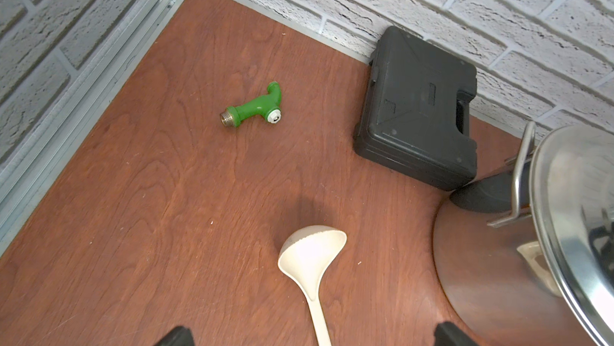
- Give the distance from the end effector fingertips to the pot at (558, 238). A rough figure will do.
- 26 centimeters
- remaining end effector advance to the handle at (314, 305)? A rough figure will do.
- 16 centimeters
